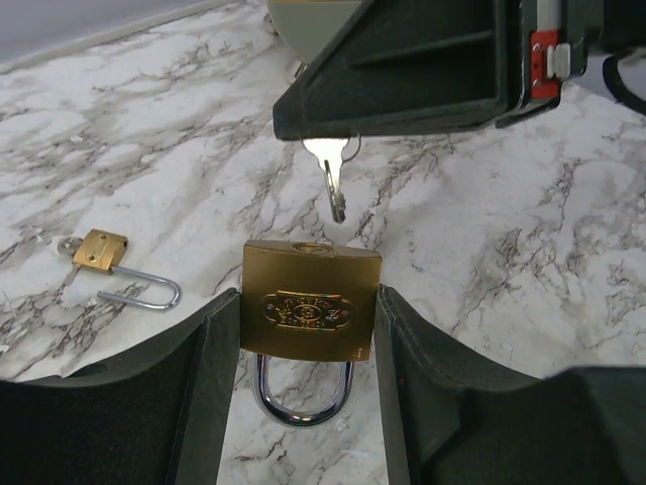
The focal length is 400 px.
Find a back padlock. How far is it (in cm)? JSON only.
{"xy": [308, 292], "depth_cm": 13.4}
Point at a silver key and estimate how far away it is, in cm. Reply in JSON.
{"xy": [326, 149], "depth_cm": 15.6}
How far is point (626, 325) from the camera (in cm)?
29.7
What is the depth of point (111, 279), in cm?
28.0
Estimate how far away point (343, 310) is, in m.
0.136
